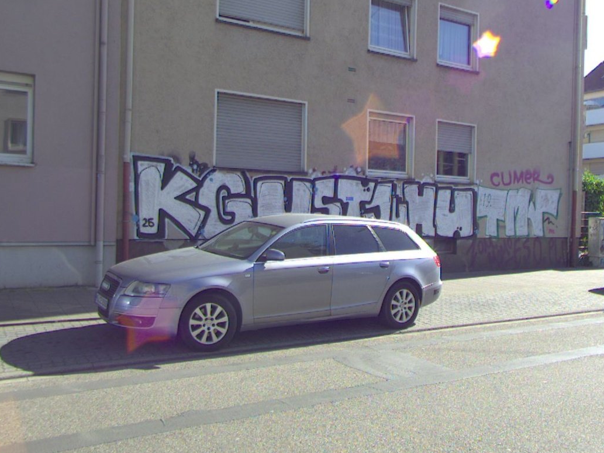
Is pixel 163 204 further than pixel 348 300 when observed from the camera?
Yes

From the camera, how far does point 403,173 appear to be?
1376 centimetres

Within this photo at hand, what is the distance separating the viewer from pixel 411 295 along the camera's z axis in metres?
8.05

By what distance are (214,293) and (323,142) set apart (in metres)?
6.62

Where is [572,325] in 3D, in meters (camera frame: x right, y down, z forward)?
(3.76, 1.32, 8.12)

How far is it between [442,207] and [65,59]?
30.0ft

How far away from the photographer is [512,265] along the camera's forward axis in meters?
15.5

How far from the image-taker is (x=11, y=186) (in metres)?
9.20

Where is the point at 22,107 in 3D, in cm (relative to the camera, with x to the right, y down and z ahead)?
(-467, -191, 946)

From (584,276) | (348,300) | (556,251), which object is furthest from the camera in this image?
(556,251)

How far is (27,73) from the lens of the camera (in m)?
9.44

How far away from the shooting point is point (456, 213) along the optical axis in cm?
1469

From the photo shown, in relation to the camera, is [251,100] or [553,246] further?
[553,246]

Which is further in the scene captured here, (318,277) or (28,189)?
(28,189)

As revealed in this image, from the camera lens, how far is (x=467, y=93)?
1464 cm

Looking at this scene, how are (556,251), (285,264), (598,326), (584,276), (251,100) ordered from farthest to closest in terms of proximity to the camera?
(556,251)
(584,276)
(251,100)
(598,326)
(285,264)

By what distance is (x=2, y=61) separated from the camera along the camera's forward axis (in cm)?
908

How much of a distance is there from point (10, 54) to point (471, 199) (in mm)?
10900

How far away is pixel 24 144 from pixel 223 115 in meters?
3.63

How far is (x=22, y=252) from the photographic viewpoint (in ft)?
30.8

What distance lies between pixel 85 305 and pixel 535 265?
480 inches

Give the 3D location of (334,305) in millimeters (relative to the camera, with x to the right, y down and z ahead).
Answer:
(416, 971, 7400)

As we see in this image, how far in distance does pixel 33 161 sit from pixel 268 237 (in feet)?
15.6
